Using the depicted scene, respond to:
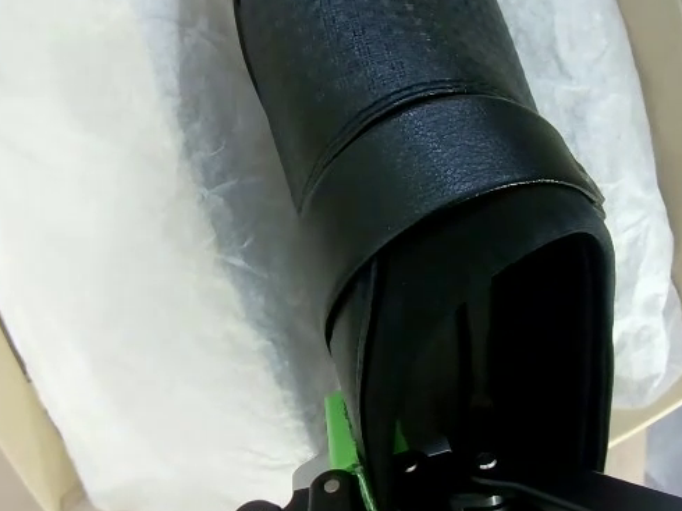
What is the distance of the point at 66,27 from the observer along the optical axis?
0.539ft

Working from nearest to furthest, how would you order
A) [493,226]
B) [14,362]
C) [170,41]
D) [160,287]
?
[493,226] → [170,41] → [160,287] → [14,362]

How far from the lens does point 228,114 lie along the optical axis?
0.165 meters

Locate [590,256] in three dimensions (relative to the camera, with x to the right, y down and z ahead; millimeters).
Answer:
(56, 0, 103)

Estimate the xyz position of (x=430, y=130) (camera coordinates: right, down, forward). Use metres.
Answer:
(0.017, -0.024, 0.093)

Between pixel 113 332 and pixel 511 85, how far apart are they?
200 mm

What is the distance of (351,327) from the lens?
9.5 cm

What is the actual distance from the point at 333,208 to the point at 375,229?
0.040ft

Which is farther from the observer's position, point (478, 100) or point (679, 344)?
point (679, 344)

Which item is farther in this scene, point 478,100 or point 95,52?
point 95,52

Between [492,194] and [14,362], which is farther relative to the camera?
[14,362]

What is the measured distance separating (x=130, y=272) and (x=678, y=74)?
262 millimetres

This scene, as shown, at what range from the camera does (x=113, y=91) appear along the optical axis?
6.63 inches

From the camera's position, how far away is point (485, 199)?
87 mm

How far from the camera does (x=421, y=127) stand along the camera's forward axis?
9.4 centimetres

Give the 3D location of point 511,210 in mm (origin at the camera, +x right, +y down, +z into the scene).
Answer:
(31, -8, 87)

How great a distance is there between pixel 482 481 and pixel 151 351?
16.6 centimetres

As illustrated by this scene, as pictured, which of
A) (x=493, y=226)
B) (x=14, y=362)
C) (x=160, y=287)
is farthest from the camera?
(x=14, y=362)

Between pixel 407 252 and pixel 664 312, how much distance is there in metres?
0.172

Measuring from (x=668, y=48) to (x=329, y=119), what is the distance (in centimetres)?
18.5

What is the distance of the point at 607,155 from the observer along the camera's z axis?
0.190 meters

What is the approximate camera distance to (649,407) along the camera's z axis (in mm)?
203

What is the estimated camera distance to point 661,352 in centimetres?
19.3
